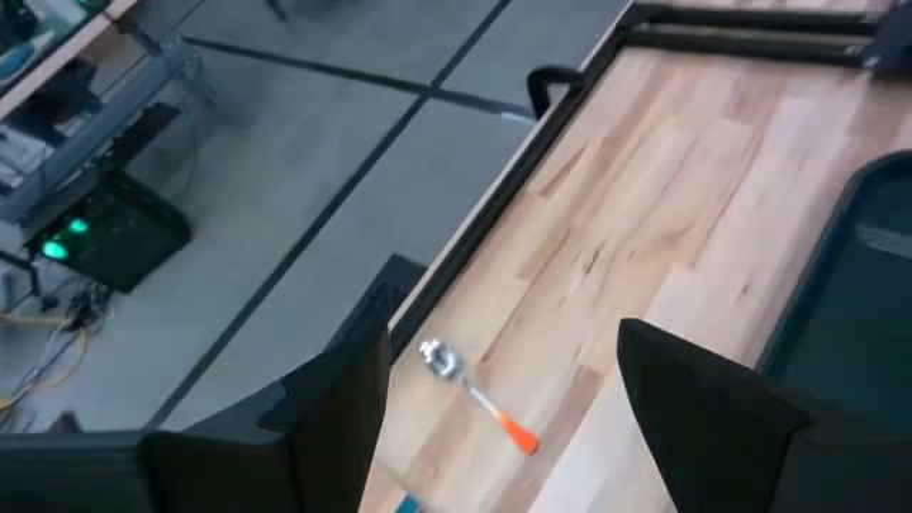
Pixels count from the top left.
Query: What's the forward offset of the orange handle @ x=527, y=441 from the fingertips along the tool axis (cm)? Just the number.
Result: 28.2
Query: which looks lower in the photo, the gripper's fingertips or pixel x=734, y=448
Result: pixel x=734, y=448
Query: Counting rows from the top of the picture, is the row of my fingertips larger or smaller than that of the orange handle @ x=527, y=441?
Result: smaller
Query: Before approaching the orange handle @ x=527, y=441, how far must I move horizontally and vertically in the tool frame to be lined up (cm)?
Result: right 5.7 and down 27.7
